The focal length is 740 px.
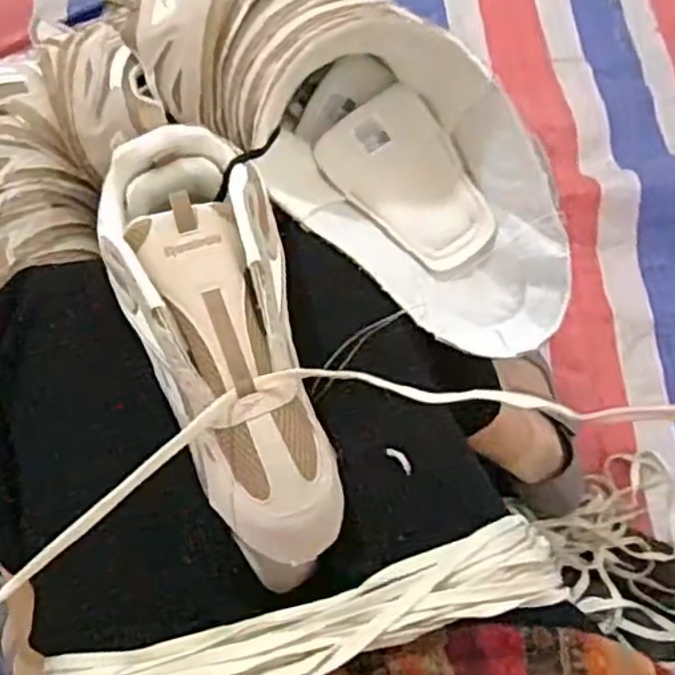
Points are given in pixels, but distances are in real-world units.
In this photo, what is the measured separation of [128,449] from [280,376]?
13.4 centimetres

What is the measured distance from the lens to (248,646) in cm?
40.1

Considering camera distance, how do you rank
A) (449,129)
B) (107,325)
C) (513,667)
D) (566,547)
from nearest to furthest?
(513,667)
(107,325)
(449,129)
(566,547)

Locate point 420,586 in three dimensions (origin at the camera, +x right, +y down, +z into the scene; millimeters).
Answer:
(44, 138, 417)

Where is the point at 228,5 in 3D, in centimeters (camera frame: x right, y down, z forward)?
(-7.5, -22.3, 50.0)

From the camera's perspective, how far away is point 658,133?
36.96 inches

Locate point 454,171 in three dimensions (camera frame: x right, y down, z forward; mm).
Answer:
(81, -119, 553)

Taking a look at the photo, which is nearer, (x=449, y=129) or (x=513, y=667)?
(x=513, y=667)

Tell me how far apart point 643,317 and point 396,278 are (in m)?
0.450

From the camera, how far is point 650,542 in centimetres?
77.1

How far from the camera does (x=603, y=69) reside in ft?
3.199

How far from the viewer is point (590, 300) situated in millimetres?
879

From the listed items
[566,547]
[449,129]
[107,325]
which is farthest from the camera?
[566,547]

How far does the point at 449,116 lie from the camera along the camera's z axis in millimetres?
540

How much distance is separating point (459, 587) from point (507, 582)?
0.089 feet

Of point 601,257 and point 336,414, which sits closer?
point 336,414

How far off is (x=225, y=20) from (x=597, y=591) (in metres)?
0.585

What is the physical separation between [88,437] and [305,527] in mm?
164

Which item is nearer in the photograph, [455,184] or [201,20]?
[201,20]

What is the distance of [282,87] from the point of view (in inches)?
19.07

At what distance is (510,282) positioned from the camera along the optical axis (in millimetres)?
550

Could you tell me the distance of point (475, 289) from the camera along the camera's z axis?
0.556 m

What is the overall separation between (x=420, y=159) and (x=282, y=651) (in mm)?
348
